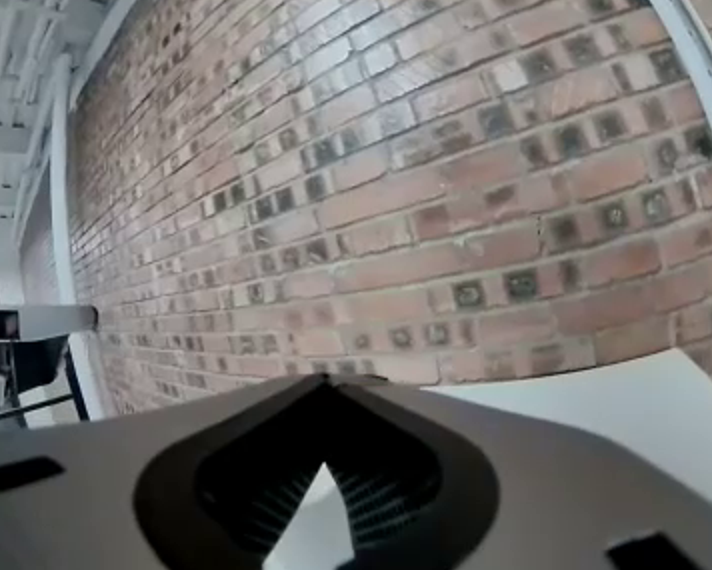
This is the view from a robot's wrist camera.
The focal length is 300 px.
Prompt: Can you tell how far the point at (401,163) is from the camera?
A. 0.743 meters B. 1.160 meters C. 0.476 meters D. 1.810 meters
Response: C

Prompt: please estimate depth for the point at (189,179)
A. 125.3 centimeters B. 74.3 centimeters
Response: B

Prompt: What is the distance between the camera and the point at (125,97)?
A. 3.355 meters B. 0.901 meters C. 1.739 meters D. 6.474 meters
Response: B

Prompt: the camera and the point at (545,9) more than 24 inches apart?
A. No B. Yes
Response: A

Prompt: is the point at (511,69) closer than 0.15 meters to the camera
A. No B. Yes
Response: A

